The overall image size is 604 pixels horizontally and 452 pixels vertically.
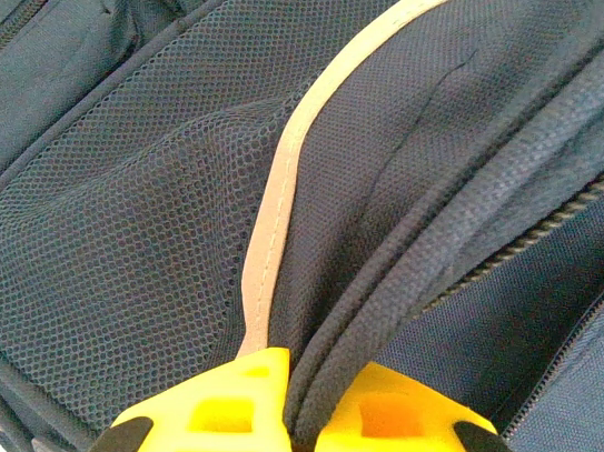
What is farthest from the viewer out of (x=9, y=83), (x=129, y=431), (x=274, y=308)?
(x=9, y=83)

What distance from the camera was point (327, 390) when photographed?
63 millimetres

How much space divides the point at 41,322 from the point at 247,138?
8.3 centimetres

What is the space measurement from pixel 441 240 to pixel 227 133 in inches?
2.99

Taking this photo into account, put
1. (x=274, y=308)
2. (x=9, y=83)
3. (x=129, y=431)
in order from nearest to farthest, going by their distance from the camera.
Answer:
1. (x=129, y=431)
2. (x=274, y=308)
3. (x=9, y=83)

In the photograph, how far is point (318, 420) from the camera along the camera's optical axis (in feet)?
0.20

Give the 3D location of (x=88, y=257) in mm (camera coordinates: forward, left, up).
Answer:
(126, 63, -9)

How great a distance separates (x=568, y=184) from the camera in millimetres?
63

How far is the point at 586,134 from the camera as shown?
62 millimetres

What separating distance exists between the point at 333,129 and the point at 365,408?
0.210 feet

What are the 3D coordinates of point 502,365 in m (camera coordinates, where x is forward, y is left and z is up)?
(0.132, -0.062, -0.043)

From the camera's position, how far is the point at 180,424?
61mm

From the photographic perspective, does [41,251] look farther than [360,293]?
Yes

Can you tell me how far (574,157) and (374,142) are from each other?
1.69 inches

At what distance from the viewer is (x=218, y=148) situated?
120mm

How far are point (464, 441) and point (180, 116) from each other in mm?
127

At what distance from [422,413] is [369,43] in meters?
0.09

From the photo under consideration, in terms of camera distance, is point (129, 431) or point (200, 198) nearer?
point (129, 431)

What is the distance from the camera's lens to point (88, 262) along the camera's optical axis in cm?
12.6

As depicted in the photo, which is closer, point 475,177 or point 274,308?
point 475,177

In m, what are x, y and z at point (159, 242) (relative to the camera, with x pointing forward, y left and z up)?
(0.125, 0.041, -0.005)

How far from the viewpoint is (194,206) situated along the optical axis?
0.12 m

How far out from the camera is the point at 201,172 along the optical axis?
123mm
